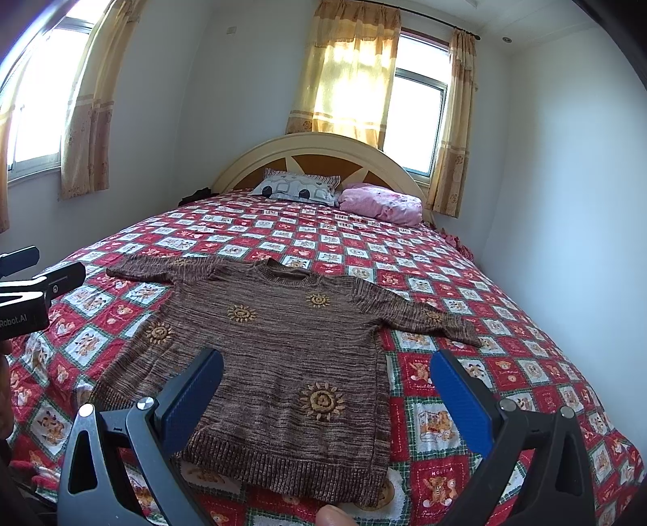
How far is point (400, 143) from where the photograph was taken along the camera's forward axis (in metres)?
1.802

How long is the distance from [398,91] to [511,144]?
1137 mm

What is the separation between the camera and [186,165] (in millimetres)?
1866

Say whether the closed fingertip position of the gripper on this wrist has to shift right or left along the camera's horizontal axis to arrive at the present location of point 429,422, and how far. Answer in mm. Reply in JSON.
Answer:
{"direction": "right", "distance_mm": 136}

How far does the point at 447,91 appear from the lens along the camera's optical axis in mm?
1477

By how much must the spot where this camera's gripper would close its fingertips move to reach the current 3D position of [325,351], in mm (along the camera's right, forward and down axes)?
(-1, 241, 73)

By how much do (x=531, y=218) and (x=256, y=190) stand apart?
208.0cm

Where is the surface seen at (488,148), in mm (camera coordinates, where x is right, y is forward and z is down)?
(1459, 1649, -1170)

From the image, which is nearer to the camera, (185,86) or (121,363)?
(121,363)

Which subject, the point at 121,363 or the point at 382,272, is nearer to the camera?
the point at 121,363

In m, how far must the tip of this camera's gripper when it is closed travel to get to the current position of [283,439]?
0.175

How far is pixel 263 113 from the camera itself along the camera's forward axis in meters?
1.702

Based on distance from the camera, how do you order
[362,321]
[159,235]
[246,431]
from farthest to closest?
[159,235] → [362,321] → [246,431]

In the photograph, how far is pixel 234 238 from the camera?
80.4cm

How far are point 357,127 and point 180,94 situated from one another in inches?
65.46

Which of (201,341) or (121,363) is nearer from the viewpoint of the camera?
(121,363)

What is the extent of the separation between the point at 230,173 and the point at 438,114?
73.75 inches

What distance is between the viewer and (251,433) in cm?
22.8

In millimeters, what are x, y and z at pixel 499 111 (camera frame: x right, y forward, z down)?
(1605, 1477, -1542)

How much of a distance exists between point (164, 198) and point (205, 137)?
65.4cm

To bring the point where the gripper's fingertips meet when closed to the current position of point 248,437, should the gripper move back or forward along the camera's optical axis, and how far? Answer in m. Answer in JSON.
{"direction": "forward", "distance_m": 0.093}

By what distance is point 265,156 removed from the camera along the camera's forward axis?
1812 millimetres

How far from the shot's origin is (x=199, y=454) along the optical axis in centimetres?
19.0

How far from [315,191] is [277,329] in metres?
1.397

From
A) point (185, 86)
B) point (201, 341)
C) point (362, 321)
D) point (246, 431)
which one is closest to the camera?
point (246, 431)

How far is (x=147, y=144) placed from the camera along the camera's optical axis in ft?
4.554

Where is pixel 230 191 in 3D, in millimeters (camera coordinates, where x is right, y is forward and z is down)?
(-797, 1882, -732)
